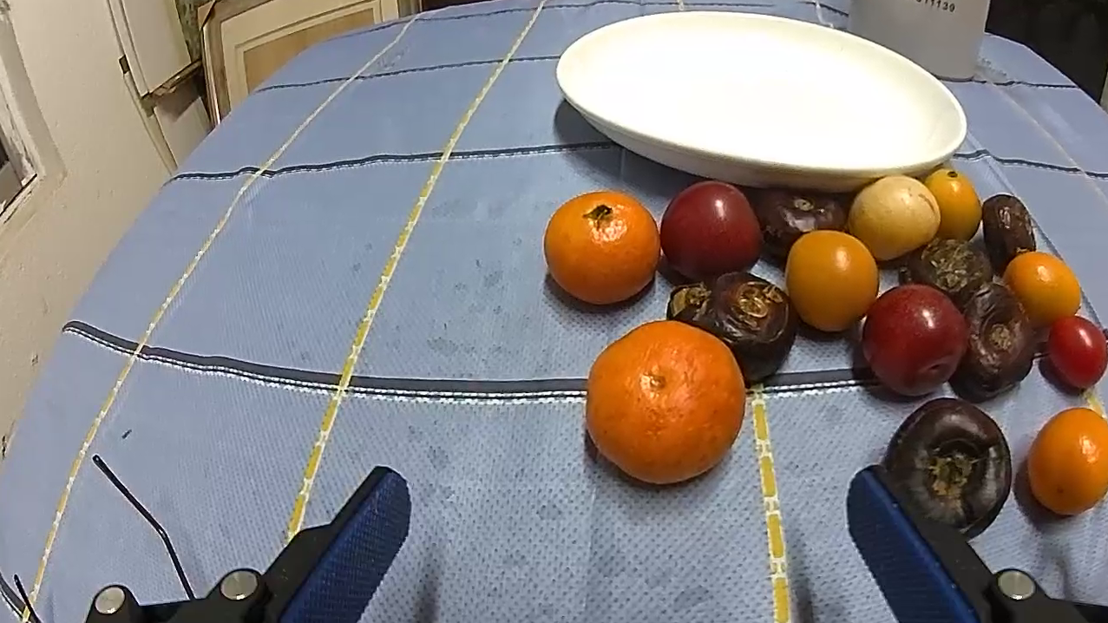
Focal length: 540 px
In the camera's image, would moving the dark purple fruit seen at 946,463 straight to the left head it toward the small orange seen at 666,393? yes
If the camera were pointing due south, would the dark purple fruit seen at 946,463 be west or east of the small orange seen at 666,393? west
